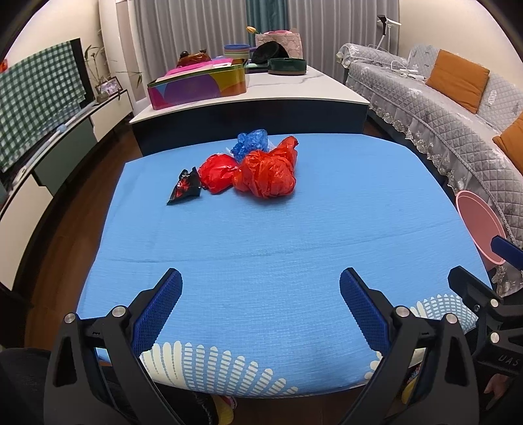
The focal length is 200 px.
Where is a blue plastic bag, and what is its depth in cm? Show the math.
Location: (250, 144)
Edge pixels: (230, 151), (268, 137)
Span in the image = √((268 − 230)² + (151 − 137)²) = 40 px
Physical span ≈ 7.1 cm
Distance from the camera = focal length × physical span ÷ span in the image = 200 × 7.1 ÷ 40 = 35.5 cm
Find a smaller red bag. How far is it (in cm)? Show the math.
Location: (216, 172)
Edge pixels: (201, 182), (237, 161)
Span in the image = √((237 − 201)² + (182 − 161)²) = 42 px
Physical span ≈ 7.3 cm
Distance from the camera = focal length × physical span ÷ span in the image = 200 × 7.3 ÷ 42 = 34.8 cm
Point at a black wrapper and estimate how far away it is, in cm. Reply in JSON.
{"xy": [185, 186], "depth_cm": 31.8}
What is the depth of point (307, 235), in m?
0.27
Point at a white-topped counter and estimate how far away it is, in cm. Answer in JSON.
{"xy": [294, 88], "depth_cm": 43.1}
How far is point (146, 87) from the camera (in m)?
1.43
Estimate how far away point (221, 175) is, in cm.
32.5
